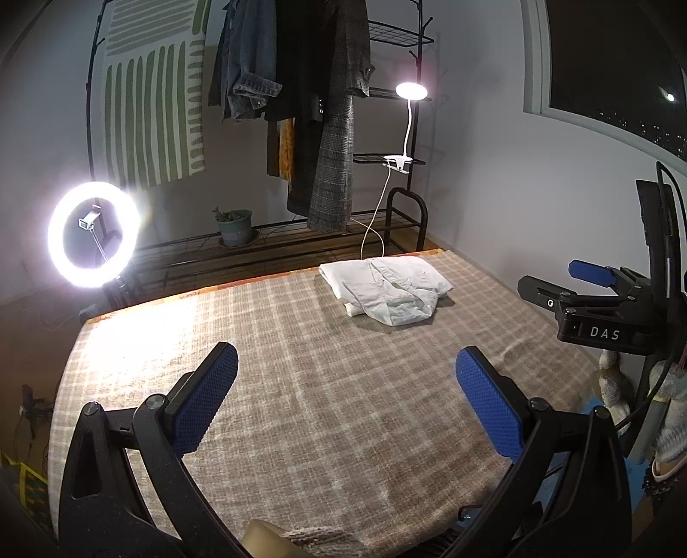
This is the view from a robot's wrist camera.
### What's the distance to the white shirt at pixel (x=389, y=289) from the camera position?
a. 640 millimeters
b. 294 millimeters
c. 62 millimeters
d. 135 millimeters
a. 640 millimeters

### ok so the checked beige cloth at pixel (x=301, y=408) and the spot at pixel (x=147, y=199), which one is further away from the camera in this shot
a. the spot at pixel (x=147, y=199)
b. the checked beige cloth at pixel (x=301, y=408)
a. the spot at pixel (x=147, y=199)

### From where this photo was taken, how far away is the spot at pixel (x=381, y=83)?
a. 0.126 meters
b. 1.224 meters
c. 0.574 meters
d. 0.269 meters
b. 1.224 meters

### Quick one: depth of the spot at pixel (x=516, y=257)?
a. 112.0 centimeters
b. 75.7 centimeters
a. 112.0 centimeters

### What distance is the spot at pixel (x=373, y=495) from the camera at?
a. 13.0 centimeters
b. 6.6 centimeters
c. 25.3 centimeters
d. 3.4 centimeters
c. 25.3 centimeters

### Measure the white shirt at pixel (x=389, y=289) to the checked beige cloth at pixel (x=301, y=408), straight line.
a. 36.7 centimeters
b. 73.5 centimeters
a. 36.7 centimeters

